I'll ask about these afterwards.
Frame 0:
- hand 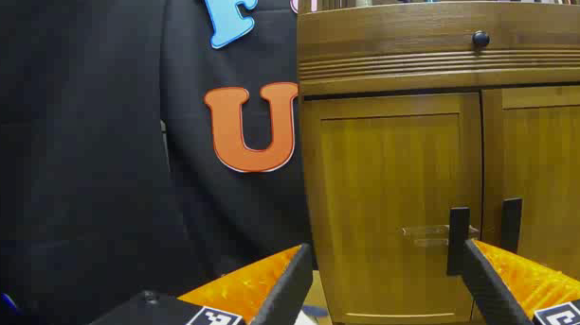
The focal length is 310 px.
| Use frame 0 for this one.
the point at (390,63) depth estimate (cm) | 38.8 |
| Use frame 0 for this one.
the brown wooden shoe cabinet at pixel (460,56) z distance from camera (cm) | 34.7 |
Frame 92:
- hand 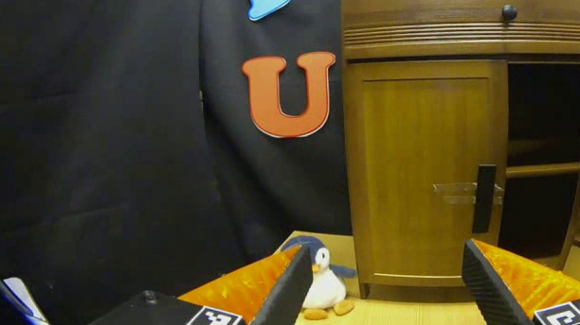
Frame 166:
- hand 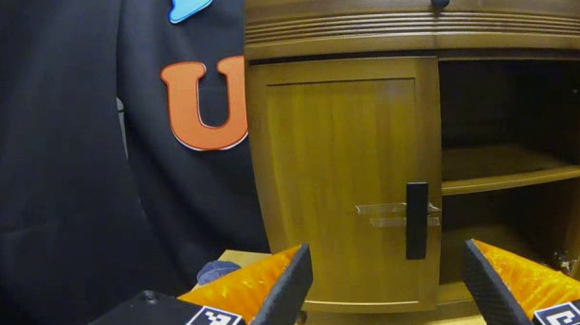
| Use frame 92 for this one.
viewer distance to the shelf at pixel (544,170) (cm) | 36.6 |
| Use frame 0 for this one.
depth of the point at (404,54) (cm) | 37.8 |
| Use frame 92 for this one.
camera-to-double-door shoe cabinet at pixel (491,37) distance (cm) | 34.4 |
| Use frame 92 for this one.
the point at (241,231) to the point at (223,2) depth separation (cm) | 22.9 |
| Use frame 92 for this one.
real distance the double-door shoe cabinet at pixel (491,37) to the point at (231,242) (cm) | 102.5 |
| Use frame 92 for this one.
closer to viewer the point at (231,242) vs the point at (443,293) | point at (443,293) |
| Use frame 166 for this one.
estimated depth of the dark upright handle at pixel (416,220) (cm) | 37.8 |
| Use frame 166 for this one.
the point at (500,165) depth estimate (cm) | 43.3 |
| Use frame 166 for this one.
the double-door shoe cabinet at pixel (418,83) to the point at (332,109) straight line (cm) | 11.9 |
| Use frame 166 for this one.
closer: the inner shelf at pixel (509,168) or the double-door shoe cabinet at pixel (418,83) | double-door shoe cabinet |
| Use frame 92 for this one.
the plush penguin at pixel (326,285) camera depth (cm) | 59.3 |
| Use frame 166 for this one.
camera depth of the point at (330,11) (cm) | 35.4 |
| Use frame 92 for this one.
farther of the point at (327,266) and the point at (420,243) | point at (327,266) |
